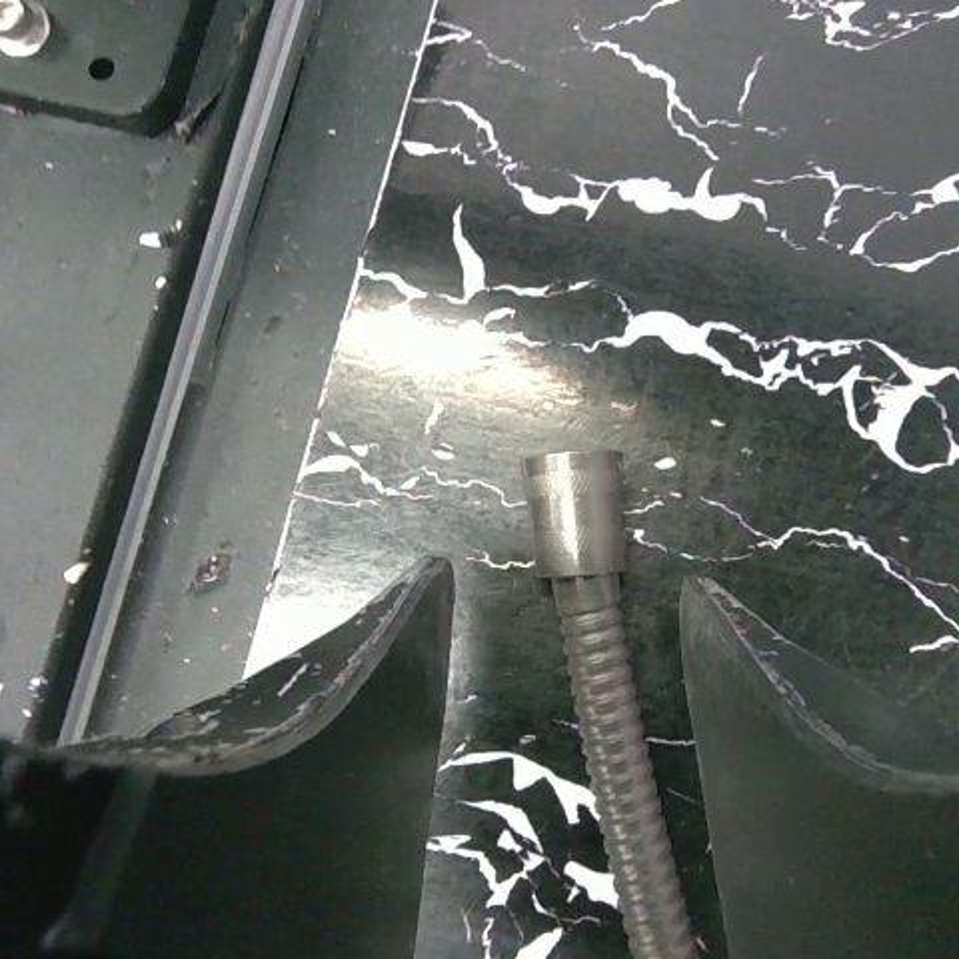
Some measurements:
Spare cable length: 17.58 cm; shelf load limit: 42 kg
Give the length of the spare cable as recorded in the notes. 17.58 cm
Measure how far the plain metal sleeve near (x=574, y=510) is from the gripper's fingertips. approximately 2.3 centimetres
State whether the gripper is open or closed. The gripper is open.
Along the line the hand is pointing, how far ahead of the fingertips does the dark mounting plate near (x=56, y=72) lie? approximately 11.2 centimetres
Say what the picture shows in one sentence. A flexible ribbed metal hose with a smooth cylindrical end lies on a black, white-veined marble-look surface between two dark gripper fingers, with a dark surface and a metal strip on the left.
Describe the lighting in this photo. Uneven, with a bright glare patch
